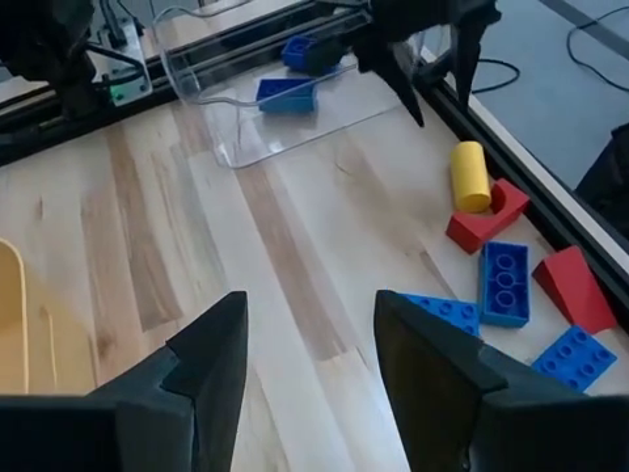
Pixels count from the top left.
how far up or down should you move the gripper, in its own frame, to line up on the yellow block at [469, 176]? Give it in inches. down by 1.0 in
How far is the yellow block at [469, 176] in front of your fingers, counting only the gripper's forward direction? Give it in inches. ~10.8 in
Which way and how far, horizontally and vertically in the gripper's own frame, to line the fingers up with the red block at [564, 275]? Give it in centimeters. right by 21.6 cm, then down by 8.5 cm
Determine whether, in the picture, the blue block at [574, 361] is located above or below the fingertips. below
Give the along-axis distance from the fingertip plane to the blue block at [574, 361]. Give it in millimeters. ~147 mm
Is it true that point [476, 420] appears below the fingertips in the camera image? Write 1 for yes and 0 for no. 1
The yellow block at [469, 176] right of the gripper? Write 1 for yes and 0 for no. 1
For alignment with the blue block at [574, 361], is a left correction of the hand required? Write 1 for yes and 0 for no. 0
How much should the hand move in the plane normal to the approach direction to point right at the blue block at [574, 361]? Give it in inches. right by 7.9 in, then down by 5.0 in
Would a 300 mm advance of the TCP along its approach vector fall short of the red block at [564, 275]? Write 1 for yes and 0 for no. 0
